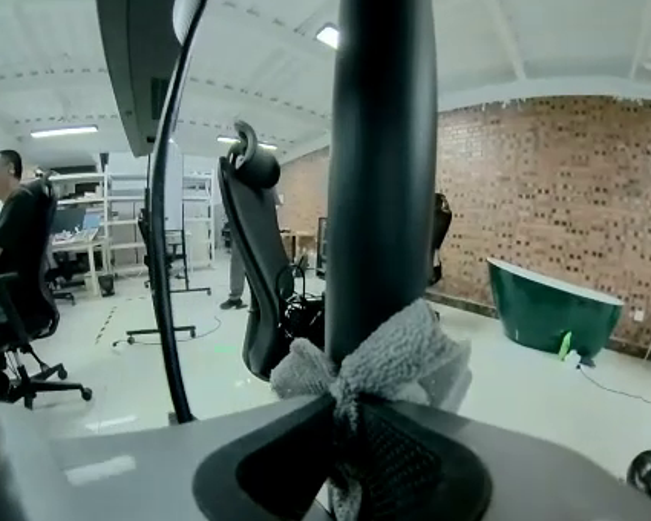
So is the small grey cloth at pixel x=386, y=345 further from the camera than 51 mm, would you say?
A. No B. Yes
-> B. Yes
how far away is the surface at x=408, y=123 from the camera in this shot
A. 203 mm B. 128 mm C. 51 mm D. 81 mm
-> D. 81 mm
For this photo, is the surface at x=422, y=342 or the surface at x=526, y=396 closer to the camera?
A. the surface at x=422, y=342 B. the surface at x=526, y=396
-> A. the surface at x=422, y=342
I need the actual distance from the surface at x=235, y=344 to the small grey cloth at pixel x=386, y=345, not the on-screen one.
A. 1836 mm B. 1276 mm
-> A. 1836 mm
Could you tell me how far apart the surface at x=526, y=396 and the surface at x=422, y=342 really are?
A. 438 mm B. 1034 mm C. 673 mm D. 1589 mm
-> D. 1589 mm
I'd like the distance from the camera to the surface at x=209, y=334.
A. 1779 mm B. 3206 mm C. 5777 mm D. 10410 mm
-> A. 1779 mm
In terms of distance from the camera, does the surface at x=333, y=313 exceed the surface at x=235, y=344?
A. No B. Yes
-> A. No
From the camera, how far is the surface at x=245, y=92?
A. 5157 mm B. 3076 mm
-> B. 3076 mm
